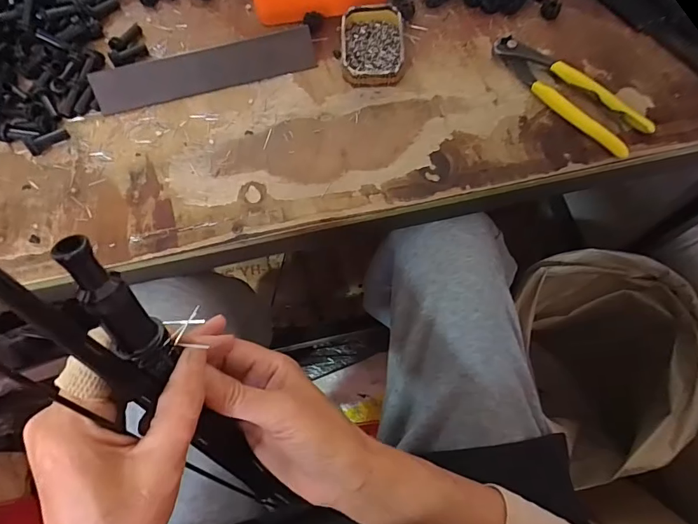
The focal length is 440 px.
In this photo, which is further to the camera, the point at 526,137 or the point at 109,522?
the point at 526,137

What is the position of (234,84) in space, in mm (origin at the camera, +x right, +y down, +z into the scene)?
(-116, -179, 442)

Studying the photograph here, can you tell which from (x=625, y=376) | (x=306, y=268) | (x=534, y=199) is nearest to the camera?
(x=625, y=376)

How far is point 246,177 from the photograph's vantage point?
0.408 metres

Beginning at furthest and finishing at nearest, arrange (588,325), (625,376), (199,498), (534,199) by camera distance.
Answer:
(534,199) → (588,325) → (625,376) → (199,498)

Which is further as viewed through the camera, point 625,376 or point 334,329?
point 334,329

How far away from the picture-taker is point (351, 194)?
39.4cm

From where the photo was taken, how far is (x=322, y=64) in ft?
1.455

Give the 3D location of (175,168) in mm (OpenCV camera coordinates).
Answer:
(-164, -88, 411)

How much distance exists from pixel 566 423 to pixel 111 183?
0.676m

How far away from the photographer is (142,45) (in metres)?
0.456

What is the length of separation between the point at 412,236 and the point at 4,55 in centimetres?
44.9

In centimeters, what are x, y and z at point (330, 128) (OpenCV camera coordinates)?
(-1.8, -12.9, 42.1)

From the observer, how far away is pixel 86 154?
0.418 metres

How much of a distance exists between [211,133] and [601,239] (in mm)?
727

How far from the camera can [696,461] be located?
705mm

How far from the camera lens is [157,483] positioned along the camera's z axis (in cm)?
20.7

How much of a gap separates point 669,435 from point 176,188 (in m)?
0.681

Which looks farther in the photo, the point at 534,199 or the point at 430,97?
the point at 534,199

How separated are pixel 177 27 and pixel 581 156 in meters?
0.432

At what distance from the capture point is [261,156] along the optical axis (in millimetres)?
416

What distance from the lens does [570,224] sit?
89.2 cm

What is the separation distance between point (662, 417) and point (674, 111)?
41.6cm
